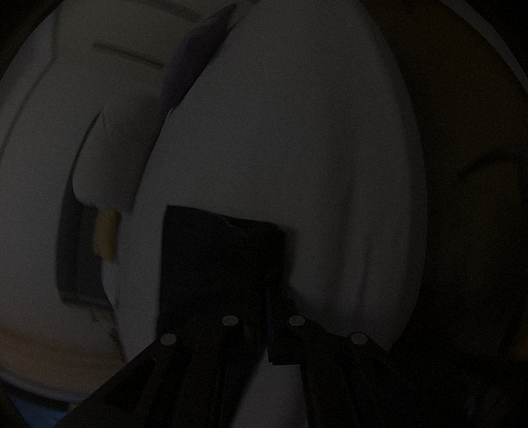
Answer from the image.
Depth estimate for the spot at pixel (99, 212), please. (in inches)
47.1 inches

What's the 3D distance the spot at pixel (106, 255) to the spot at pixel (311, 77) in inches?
60.8 inches

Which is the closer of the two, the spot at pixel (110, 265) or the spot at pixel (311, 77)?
the spot at pixel (311, 77)

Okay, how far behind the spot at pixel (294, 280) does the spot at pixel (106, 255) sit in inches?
38.9 inches

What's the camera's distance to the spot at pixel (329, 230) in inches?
3.9 inches

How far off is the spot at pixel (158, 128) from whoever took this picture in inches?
31.1 inches

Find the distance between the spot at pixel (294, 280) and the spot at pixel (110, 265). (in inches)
62.8 inches

